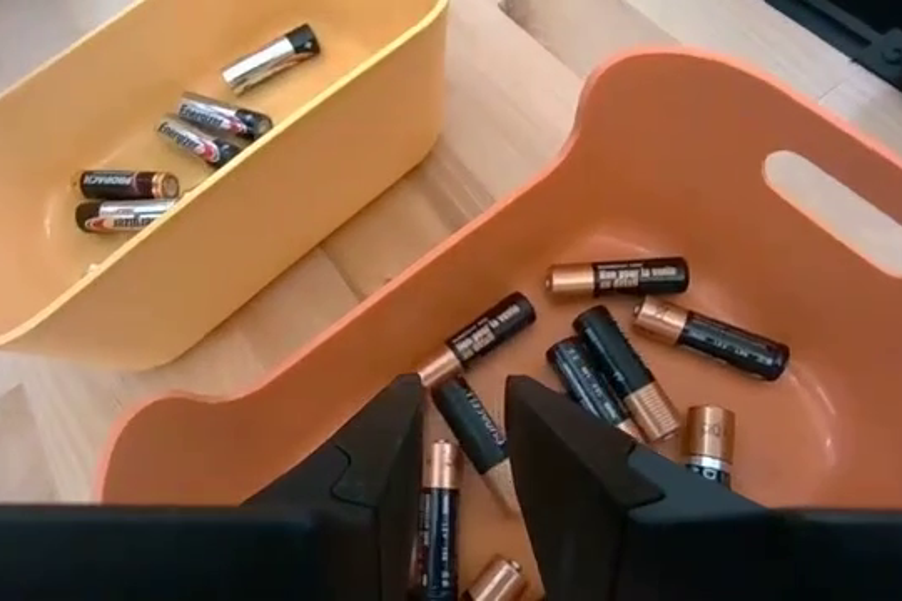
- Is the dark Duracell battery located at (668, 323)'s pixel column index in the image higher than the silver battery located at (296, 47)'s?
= yes
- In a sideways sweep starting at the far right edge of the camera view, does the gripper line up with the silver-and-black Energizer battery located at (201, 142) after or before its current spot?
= after
